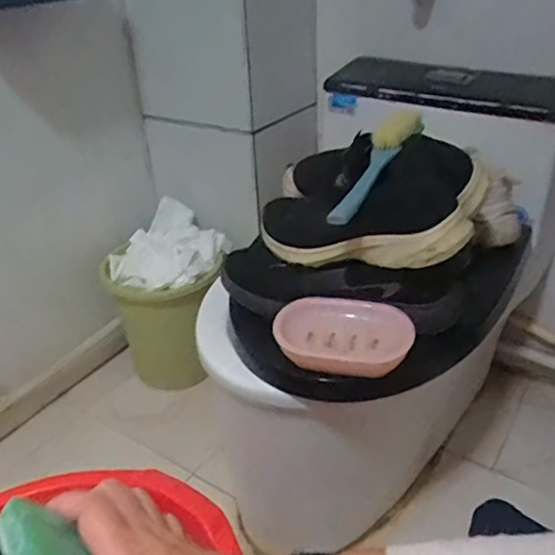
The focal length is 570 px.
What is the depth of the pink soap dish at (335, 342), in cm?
63.9
